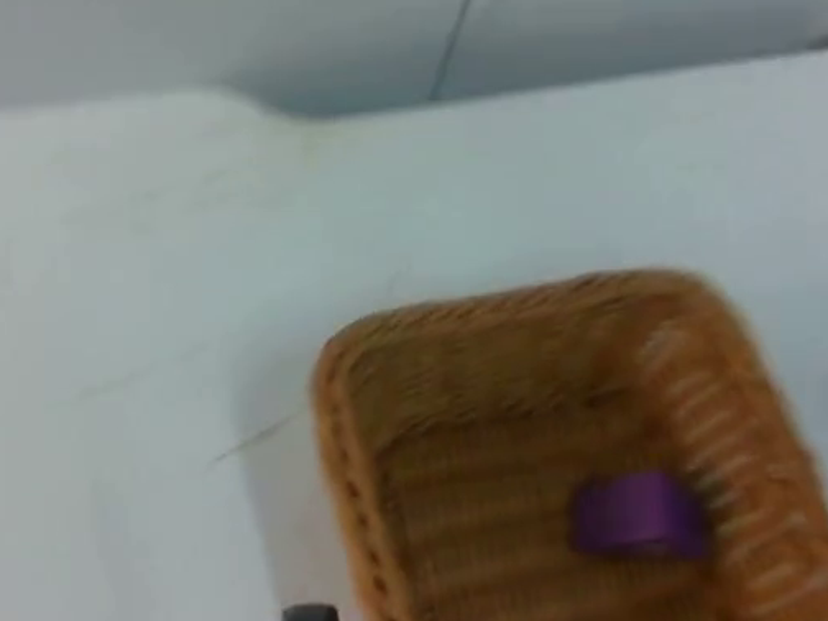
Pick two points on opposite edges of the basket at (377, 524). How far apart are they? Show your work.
Actual size ≈ 19.8 cm
Edge pixels: (355, 587), (826, 505)
Size in the image = √((826 − 355)² + (587 − 505)²) = 478 px
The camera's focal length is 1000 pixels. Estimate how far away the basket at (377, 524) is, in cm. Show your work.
Distance = focal length × actual size ÷ size in the image = 1000 × 19.8 ÷ 478 = 41.4 cm
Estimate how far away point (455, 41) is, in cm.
57.5
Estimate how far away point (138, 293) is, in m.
0.470
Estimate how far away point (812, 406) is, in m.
0.510
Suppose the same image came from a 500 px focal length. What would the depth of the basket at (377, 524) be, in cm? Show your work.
Distance = focal length × actual size ÷ size in the image = 500 × 19.8 ÷ 478 = 20.7 cm
